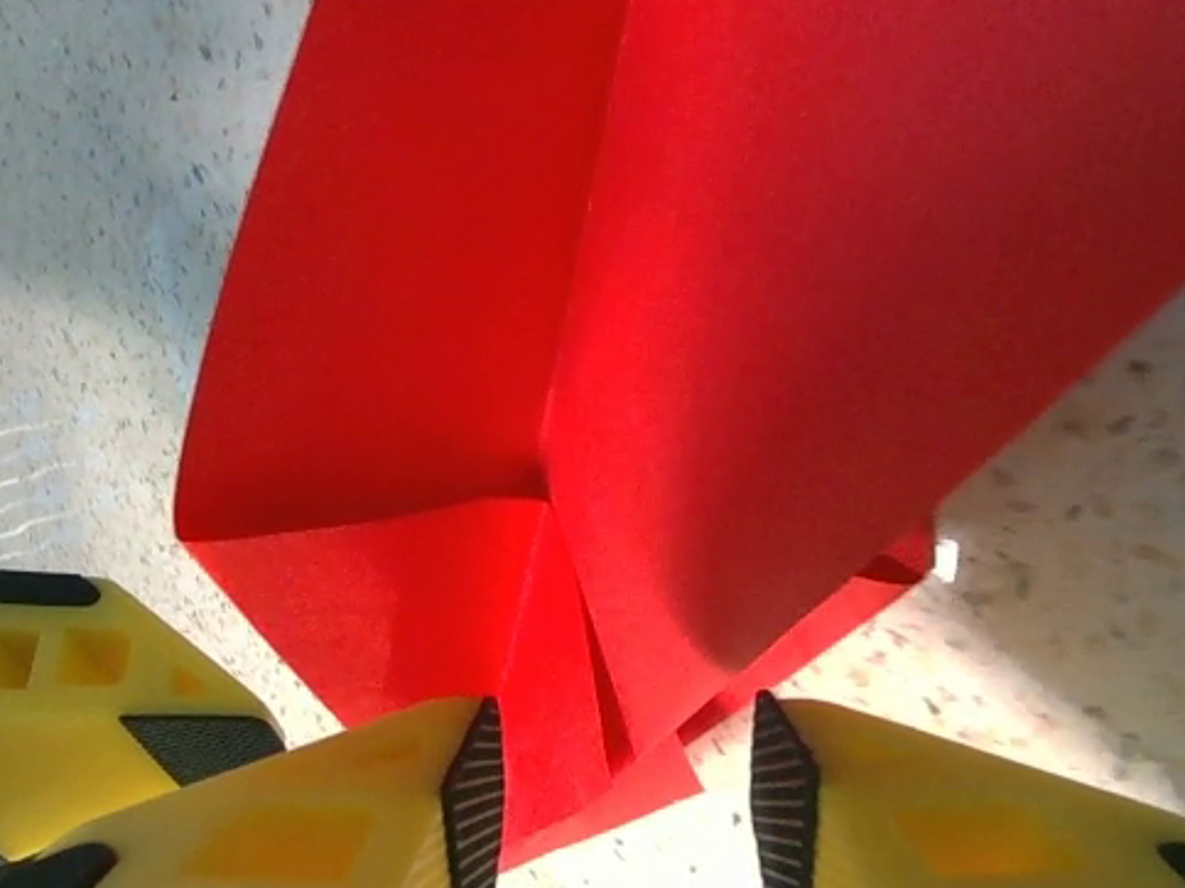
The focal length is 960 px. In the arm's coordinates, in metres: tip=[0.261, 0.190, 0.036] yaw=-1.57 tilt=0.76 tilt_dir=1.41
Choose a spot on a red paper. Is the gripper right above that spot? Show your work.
Red paper: pixel (739, 143)
Going straight down, the gripper lands at: (783, 629)
Offset right in the picture ≈ -0.010 m
Offset up in the picture ≈ 0.054 m
Picture right, in the arm's axes = (cos(yaw), sin(yaw)) = (cos(-1.57), sin(-1.57)) = (0.001, -1.000)
Picture up, in the arm's axes = (-sin(yaw), cos(yaw)) = (1.000, 0.001)
Move = offset right × picture right + offset up × picture up = -0.010 × (0.001, -1.000) + 0.054 × (1.000, 0.001) = (0.054, 0.010) m
Target = tip + move = (0.261, 0.190) + (0.054, 0.010) = (0.315, 0.200) m
Distance to move = √(0.054² + 0.010²) = 0.055 m
Lined up (within 0.02 m)? 0.055 ≥ 0.02, so no
